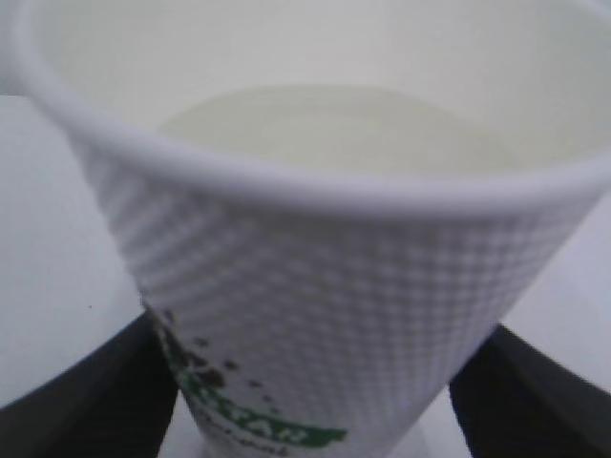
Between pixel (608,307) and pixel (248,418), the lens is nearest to pixel (248,418).
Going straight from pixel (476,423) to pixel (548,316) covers 101 mm.
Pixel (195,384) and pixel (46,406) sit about 23 mm from each other.
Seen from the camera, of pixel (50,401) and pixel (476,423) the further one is pixel (476,423).
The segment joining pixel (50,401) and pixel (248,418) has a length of 31 mm.
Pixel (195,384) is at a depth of 83 mm.
